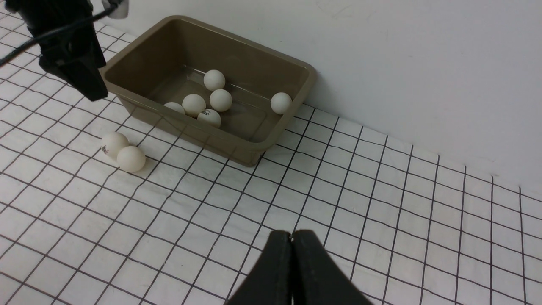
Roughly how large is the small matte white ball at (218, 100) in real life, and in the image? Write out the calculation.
True size: about 3.9 cm
Endpoints: (209, 100), (232, 100)
Size in the image = 232 - 209 = 23 px
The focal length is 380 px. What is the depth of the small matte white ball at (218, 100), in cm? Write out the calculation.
Distance from the camera = focal length * true size / size in the image = 380 * 3.9 / 23 = 64.4 cm
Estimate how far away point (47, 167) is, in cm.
58.7
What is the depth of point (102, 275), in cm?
49.6
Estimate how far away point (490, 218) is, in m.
0.622
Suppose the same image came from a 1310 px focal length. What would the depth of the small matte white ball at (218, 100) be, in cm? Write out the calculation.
Distance from the camera = focal length * true size / size in the image = 1310 * 3.9 / 23 = 222.1 cm
